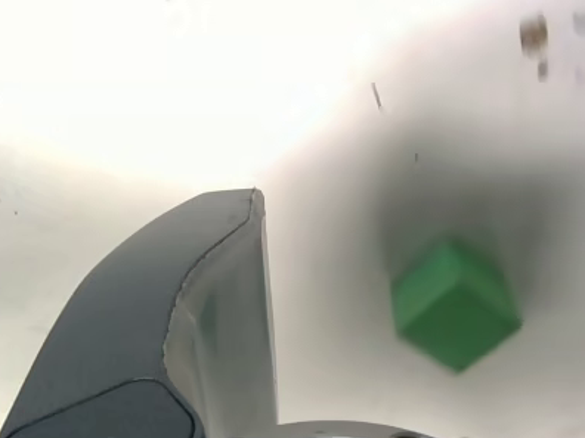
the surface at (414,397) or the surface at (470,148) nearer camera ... the surface at (470,148)
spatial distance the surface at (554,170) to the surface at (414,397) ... 14.9 centimeters
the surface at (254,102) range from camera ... 25.5 centimeters
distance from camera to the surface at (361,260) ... 29.0 centimeters
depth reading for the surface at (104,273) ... 9.4 centimeters
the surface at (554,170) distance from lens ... 26.0 centimeters
